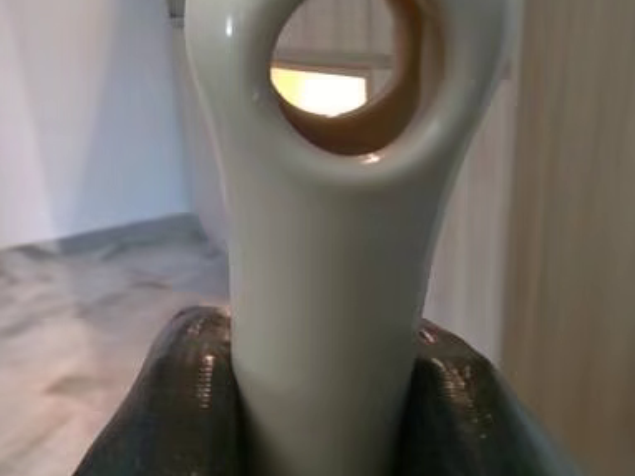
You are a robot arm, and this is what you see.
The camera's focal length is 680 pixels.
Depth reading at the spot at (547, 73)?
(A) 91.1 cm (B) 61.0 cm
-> (A)
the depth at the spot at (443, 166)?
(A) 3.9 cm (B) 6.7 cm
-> (B)
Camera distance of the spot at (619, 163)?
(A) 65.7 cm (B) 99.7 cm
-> (B)
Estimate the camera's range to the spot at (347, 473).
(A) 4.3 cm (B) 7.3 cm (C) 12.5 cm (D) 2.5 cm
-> (B)
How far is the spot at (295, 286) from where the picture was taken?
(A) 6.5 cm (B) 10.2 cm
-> (A)
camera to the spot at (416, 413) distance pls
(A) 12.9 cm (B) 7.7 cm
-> (B)
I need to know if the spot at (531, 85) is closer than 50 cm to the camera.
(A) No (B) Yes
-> (A)
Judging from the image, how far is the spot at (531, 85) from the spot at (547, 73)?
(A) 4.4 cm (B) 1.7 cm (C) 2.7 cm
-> (C)
